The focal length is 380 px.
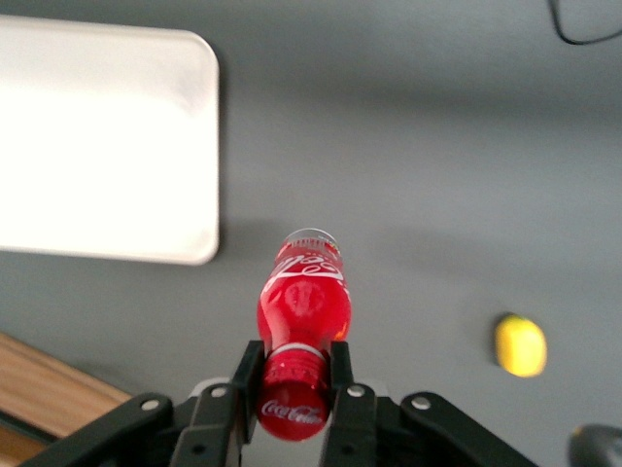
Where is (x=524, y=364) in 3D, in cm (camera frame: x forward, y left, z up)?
(46.8, -26.3, -16.4)

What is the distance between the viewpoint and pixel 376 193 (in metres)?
0.452

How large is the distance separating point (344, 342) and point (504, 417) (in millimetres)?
526

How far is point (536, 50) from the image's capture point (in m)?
0.406

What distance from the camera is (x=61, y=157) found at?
1.461 feet

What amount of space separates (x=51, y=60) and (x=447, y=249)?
1.677ft

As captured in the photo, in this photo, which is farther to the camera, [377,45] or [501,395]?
[501,395]

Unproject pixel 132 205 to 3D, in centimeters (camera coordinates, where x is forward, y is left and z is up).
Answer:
(46.0, 22.6, 3.5)

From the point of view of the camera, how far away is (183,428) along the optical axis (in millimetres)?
97

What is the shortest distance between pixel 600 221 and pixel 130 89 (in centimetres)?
58.2

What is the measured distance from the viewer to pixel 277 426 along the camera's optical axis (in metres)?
0.127

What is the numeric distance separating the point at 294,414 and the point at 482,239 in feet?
1.332

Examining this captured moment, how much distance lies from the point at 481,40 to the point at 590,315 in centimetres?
38.0

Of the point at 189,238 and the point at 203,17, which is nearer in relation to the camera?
the point at 203,17

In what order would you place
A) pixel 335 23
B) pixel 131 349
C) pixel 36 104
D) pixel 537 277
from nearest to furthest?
pixel 335 23 → pixel 36 104 → pixel 537 277 → pixel 131 349

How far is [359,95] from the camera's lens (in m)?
0.422

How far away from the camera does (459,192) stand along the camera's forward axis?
0.450 m

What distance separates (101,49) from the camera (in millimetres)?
411

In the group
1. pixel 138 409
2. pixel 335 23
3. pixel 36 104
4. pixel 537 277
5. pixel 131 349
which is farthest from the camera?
pixel 131 349

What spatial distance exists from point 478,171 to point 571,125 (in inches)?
4.52

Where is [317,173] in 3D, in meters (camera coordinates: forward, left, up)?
(0.447, -0.002, 0.072)

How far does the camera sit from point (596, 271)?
47.6cm
